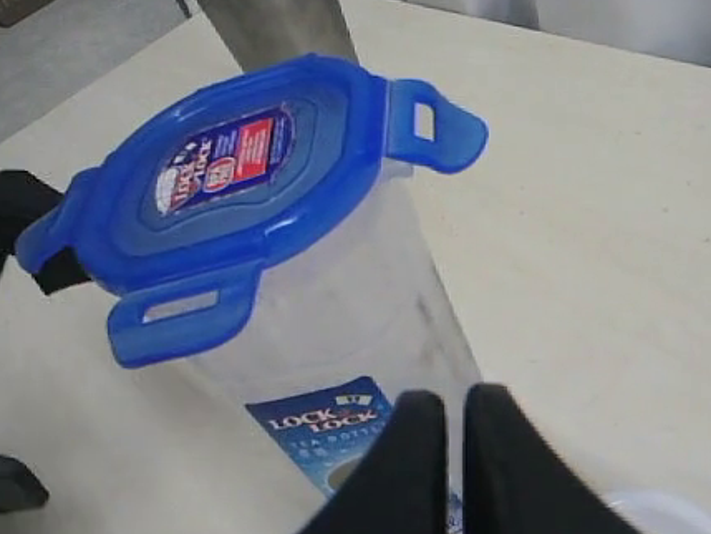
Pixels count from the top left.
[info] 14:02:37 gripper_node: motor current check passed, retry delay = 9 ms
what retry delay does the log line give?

the log gives a retry delay of 9 ms.

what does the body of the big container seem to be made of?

translucent plastic

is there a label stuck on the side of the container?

yes, there's a printed label on its side.

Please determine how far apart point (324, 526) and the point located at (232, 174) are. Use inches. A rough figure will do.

6 inches.

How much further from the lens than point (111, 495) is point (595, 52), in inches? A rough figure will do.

5 inches.

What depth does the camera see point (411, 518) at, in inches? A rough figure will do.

3 inches.

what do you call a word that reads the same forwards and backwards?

a palindrome

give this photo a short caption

gripper near a lidded plastic container

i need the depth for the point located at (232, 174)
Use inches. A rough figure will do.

8 inches.

